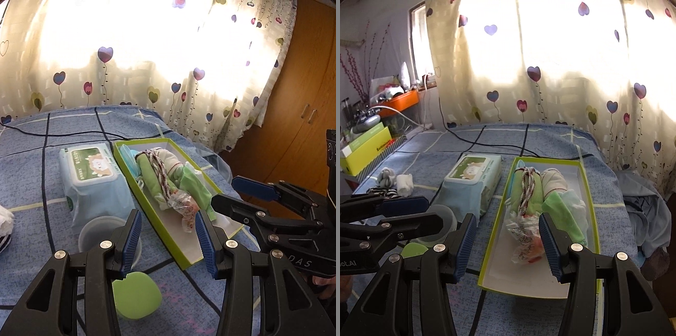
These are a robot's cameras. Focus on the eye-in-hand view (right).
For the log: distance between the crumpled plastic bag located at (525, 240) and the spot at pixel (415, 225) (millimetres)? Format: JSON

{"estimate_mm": 143}

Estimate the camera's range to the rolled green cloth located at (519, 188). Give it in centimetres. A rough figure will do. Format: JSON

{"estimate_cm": 26}

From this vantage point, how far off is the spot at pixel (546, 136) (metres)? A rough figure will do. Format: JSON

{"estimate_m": 0.50}

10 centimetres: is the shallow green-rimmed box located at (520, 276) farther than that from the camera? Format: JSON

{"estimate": true}

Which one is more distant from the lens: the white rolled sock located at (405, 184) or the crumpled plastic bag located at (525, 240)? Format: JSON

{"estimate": "white rolled sock"}

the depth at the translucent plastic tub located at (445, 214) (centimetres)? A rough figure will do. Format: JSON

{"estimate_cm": 22}

